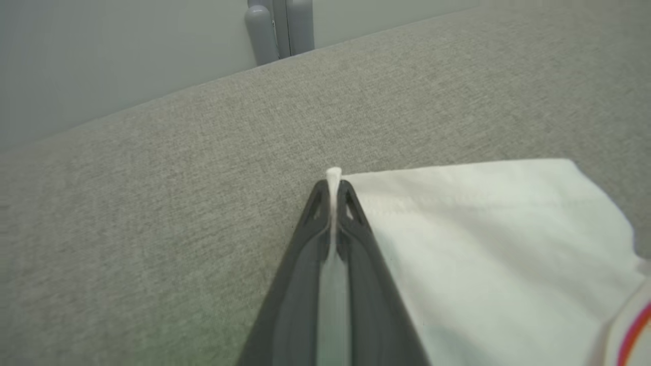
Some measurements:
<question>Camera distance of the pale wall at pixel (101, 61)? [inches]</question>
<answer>12.1</answer>
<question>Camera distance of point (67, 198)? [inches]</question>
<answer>4.0</answer>
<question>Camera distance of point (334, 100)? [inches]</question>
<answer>5.1</answer>
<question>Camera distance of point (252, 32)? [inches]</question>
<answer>15.1</answer>
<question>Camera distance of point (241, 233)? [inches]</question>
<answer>3.6</answer>
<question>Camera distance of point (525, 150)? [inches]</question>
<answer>4.4</answer>
